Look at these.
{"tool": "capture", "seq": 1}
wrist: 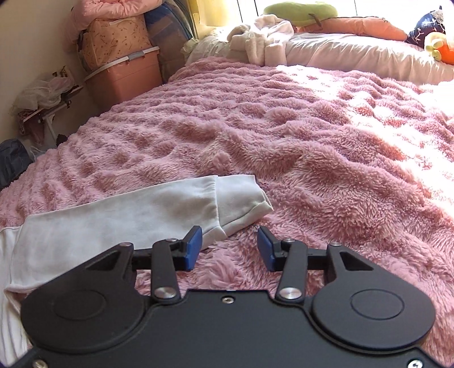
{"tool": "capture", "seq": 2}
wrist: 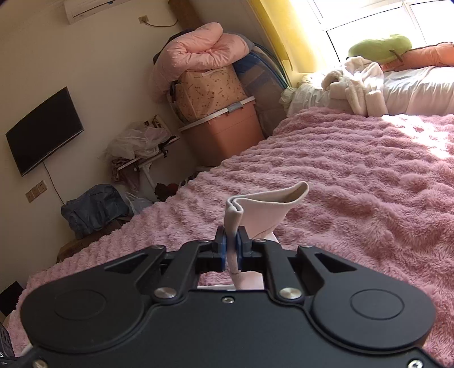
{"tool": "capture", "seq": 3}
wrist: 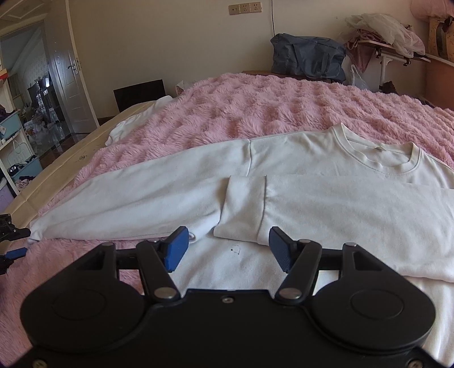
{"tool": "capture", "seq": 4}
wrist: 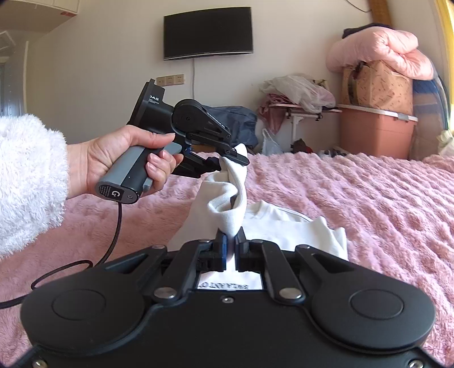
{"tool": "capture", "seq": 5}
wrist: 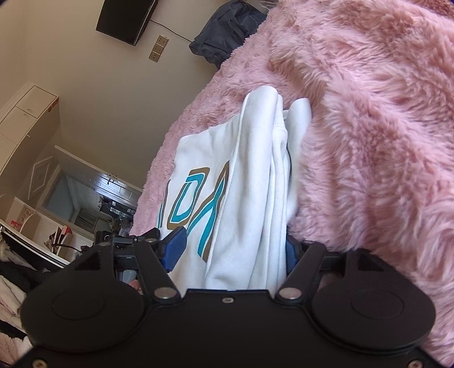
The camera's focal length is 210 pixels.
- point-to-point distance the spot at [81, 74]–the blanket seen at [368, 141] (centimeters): 245.6
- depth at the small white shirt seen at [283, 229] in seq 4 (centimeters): 40.0
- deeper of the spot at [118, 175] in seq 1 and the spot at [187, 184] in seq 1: spot at [118, 175] in seq 1
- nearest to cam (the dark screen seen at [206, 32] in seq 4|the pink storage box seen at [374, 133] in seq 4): pink storage box
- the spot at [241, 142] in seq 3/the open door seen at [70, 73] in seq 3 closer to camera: spot at [241, 142] in seq 3
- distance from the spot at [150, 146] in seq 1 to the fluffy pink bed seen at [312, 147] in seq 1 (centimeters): 31.4
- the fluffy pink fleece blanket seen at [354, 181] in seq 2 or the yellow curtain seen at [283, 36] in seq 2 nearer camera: fluffy pink fleece blanket
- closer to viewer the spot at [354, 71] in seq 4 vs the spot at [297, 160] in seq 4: spot at [297, 160] in seq 4
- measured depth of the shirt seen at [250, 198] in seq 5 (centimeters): 11.9
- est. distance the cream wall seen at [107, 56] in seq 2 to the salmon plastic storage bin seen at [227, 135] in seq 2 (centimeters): 131.5
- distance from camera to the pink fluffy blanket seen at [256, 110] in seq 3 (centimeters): 48.0
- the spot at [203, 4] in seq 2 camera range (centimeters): 136.3
